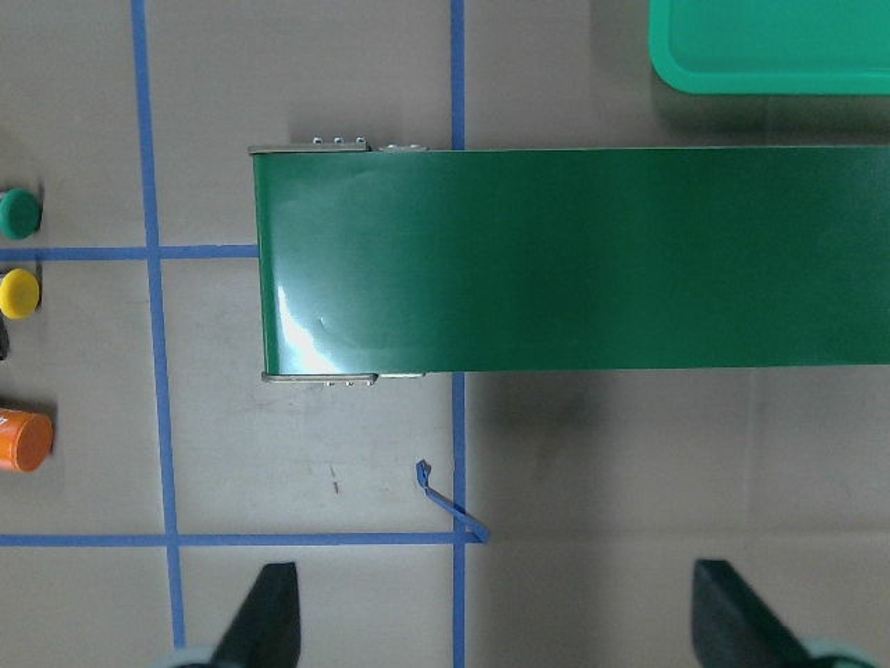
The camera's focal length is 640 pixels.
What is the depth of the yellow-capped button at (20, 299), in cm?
49.3
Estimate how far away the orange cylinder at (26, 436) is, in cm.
48.8
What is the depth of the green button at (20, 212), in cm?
47.0
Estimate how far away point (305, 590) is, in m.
0.54
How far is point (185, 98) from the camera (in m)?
0.49
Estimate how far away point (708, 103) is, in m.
0.49
